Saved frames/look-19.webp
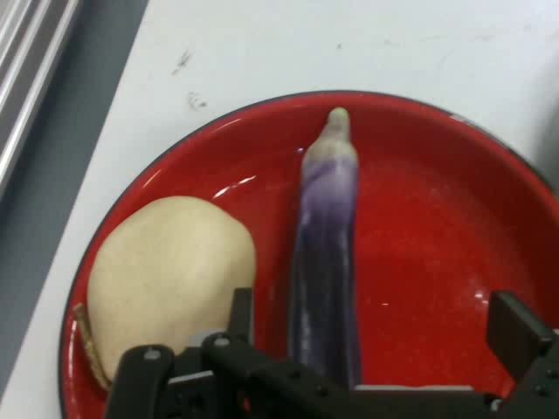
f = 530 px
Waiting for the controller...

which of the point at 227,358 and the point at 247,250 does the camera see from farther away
point at 247,250
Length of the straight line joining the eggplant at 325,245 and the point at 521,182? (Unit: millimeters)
95
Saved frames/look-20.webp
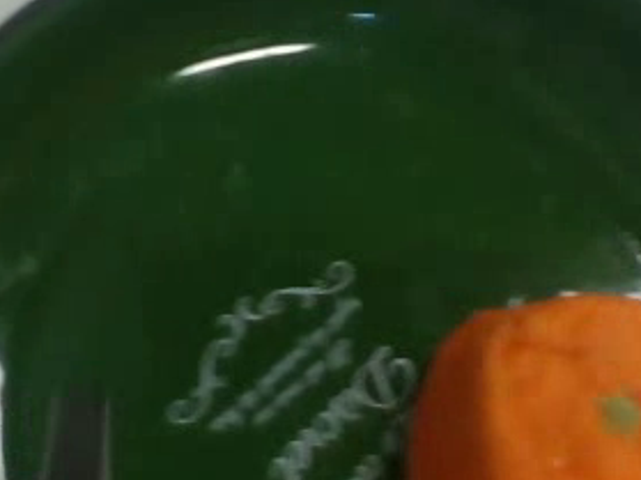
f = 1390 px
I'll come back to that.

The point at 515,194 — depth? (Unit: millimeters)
324
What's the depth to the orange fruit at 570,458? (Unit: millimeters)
257
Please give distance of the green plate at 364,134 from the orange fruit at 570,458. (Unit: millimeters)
100
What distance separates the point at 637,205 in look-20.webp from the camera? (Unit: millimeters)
322
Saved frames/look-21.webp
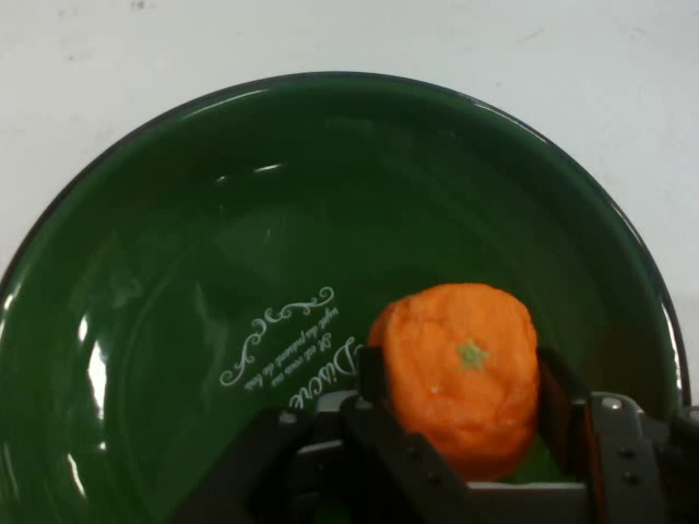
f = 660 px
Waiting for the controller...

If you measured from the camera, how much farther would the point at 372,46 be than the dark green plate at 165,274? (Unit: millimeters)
52
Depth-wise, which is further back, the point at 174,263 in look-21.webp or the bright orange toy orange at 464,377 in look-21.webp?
point at 174,263 in look-21.webp
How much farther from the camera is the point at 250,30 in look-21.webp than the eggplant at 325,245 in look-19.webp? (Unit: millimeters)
58
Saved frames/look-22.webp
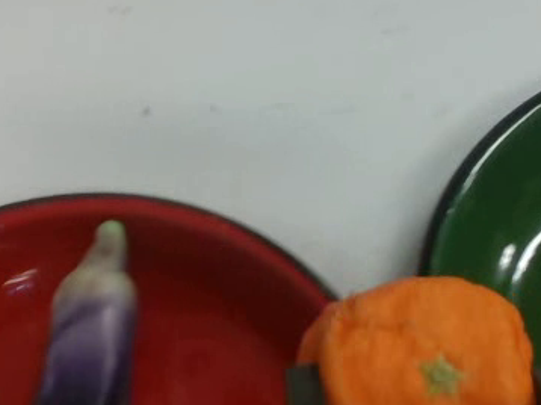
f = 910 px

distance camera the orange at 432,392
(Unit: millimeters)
165
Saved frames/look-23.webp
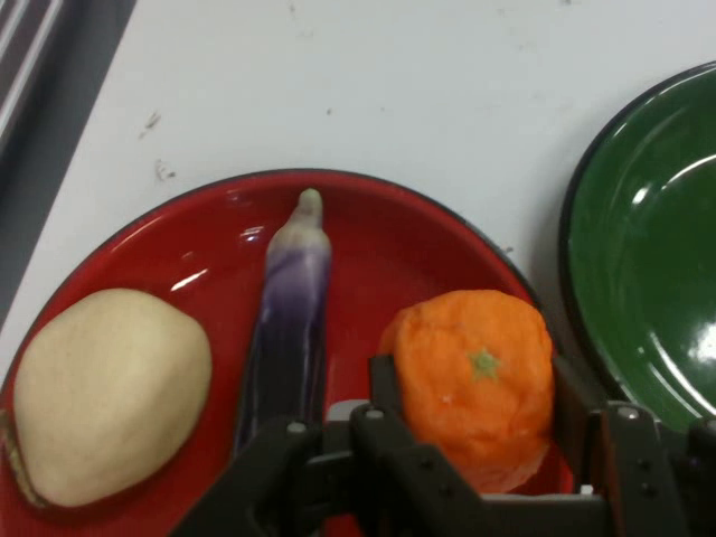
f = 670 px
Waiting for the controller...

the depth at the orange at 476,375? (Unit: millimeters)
167
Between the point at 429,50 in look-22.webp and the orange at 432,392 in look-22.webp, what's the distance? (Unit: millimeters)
255
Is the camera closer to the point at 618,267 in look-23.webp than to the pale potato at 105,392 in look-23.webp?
Nope
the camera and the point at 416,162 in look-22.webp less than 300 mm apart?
Nope
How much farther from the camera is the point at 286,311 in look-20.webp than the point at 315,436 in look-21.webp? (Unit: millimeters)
175
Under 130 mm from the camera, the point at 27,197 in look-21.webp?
Nope
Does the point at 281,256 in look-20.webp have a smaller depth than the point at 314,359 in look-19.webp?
Nope
